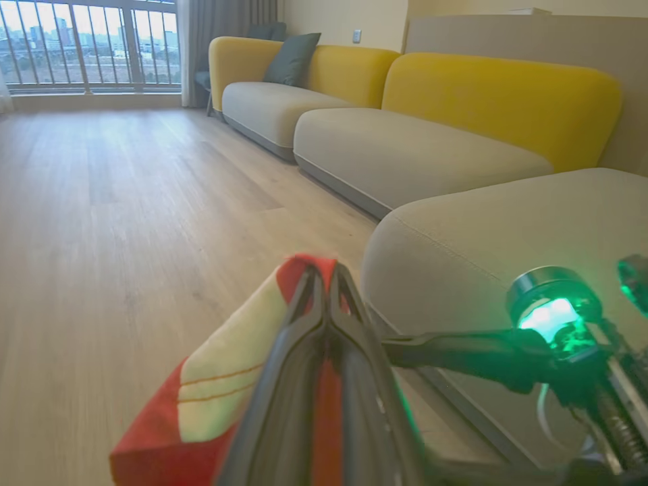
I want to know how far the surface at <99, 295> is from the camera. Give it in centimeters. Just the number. 92.3
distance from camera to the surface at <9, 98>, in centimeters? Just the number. 267.3
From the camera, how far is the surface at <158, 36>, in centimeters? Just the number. 331.2
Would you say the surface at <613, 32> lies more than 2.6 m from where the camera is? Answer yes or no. No.
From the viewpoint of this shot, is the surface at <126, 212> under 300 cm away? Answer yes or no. Yes.
